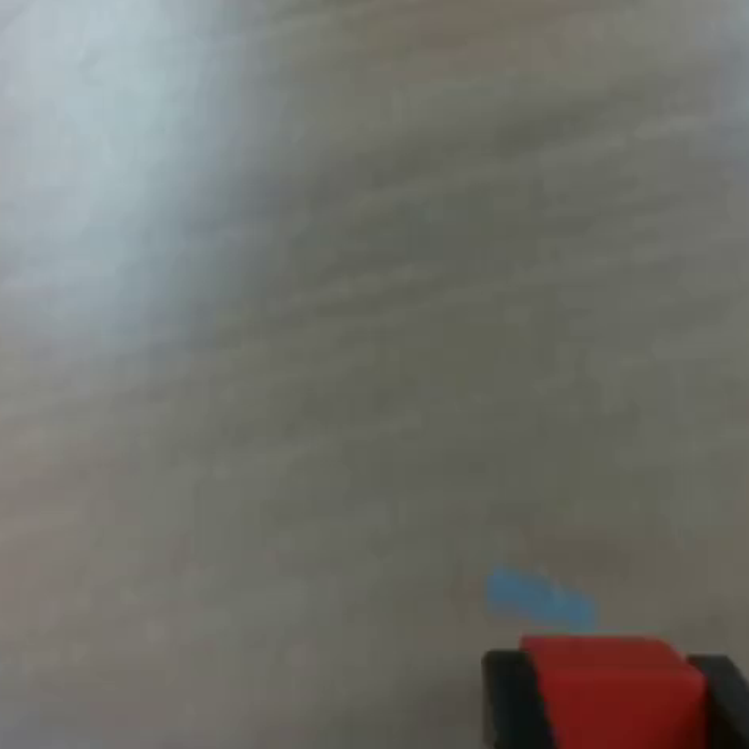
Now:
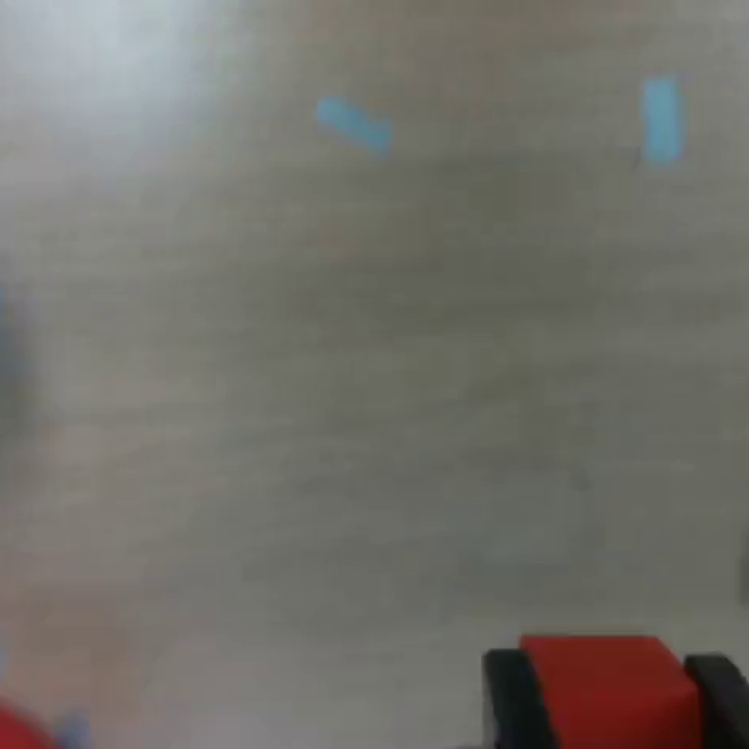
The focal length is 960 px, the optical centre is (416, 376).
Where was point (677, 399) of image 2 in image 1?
out of view
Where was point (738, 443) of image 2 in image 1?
out of view
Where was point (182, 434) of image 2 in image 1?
out of view
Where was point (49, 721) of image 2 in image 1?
out of view
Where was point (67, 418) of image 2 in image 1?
out of view
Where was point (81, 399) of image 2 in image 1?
out of view
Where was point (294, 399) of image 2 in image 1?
out of view
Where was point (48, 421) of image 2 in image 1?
out of view
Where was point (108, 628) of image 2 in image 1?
out of view
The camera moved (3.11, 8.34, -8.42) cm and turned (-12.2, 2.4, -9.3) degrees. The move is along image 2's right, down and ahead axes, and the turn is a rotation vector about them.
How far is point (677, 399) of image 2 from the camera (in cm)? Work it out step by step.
In image 1: out of view, so can't triangulate
Depth ≈ 31.3 cm
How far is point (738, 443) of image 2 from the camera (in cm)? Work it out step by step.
In image 1: out of view, so can't triangulate
Depth ≈ 31.8 cm
